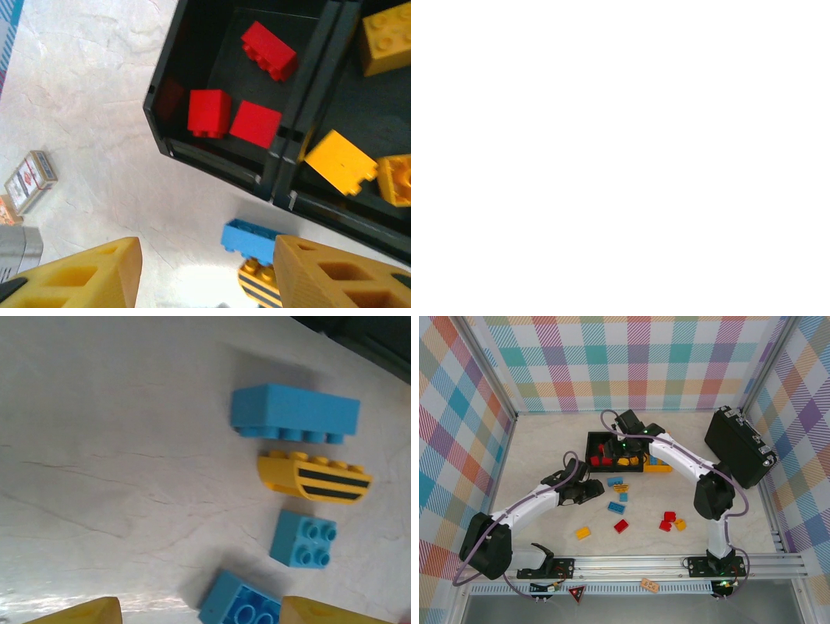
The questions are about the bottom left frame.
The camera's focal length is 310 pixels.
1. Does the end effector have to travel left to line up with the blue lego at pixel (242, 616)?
no
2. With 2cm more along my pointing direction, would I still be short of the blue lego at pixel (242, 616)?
yes
